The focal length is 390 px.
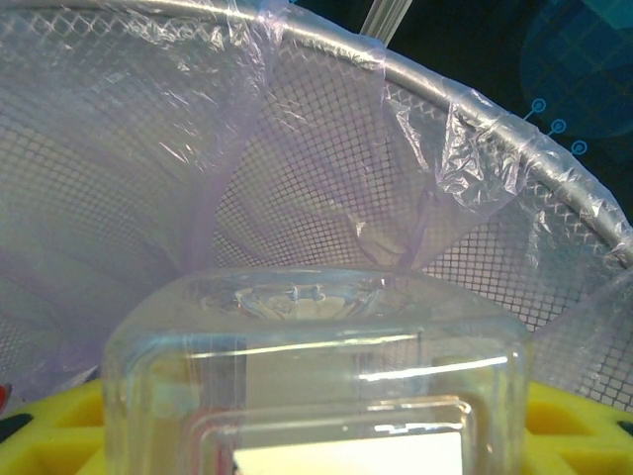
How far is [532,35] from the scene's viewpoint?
0.470 meters

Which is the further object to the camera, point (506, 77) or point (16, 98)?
point (506, 77)

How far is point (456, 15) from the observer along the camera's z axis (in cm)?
53.4

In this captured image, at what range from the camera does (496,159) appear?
4.89 inches

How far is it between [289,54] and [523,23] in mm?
490

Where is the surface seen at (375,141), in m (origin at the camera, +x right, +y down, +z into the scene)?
(0.021, -0.034, 0.136)

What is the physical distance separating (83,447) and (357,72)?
11.5 centimetres

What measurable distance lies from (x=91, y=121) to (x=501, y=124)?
5.13 inches

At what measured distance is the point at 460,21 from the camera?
0.532 metres

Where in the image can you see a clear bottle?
[316, 367]

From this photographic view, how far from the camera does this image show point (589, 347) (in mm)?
129

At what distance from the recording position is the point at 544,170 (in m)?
0.122

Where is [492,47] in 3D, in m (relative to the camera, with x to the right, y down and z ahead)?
(0.236, -0.255, 0.511)

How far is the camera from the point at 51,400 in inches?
2.66

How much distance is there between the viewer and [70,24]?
0.103 metres

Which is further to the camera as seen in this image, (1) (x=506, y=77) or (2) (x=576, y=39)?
(1) (x=506, y=77)

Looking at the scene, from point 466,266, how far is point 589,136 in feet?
1.405

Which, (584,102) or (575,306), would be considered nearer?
(575,306)
